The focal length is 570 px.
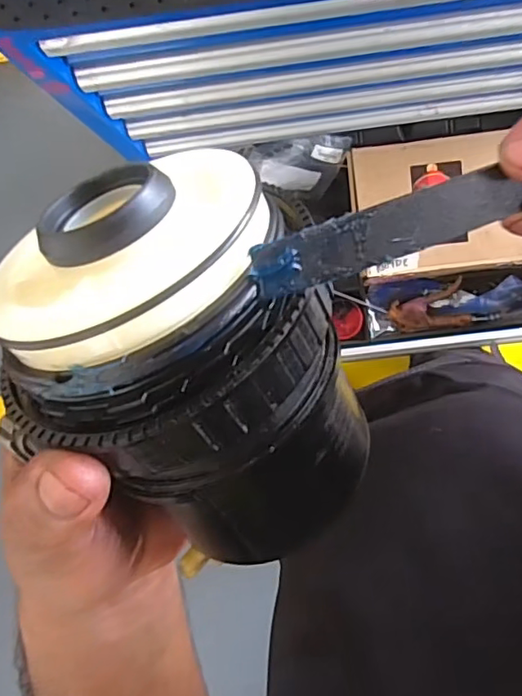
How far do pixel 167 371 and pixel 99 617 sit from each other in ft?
0.488

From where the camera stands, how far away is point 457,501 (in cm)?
32.3

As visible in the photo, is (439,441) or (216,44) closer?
(439,441)

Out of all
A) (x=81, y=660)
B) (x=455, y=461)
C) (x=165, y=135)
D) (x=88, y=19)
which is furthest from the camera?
(x=165, y=135)

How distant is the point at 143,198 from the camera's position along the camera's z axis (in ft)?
0.463

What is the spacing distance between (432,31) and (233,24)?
0.629ft

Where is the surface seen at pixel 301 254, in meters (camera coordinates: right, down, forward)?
(0.010, -0.023, 0.135)

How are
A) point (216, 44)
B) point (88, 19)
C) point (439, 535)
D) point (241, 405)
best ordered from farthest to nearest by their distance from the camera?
1. point (216, 44)
2. point (88, 19)
3. point (439, 535)
4. point (241, 405)

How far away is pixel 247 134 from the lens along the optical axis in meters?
0.785

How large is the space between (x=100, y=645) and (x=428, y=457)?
0.685 feet

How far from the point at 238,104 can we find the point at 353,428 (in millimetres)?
609

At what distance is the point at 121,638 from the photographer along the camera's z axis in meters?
0.250

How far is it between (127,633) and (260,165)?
0.763 meters

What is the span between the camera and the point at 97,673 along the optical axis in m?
0.252

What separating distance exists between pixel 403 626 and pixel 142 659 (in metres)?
0.114

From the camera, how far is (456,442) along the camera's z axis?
362 mm

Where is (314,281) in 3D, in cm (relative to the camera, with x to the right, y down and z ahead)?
(1.3, -1.7, 14.0)

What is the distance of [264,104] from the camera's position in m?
0.695

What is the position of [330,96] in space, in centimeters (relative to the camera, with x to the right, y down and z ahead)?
(8.8, -31.7, 67.6)

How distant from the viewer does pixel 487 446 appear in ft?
1.143

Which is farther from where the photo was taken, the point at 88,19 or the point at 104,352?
the point at 88,19

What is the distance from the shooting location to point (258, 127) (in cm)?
76.4

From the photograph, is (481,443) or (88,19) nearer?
(481,443)
